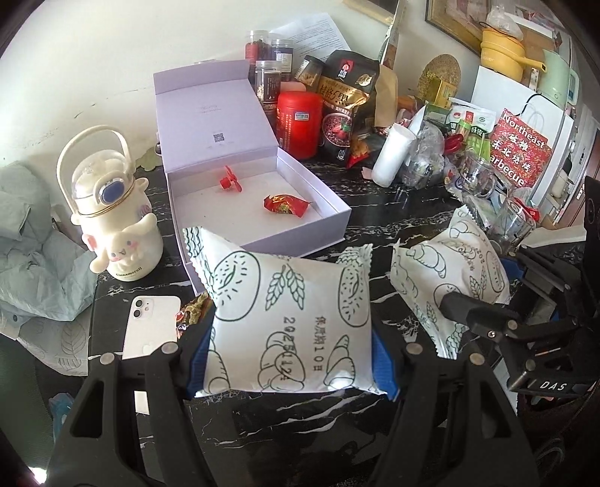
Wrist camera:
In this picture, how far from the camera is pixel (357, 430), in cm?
about 16.4 cm
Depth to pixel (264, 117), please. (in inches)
about 17.3 in
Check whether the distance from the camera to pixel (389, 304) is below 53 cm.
yes
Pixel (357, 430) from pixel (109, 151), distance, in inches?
about 15.7 in
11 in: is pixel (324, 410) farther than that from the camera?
no
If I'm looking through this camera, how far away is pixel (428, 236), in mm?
about 371 mm
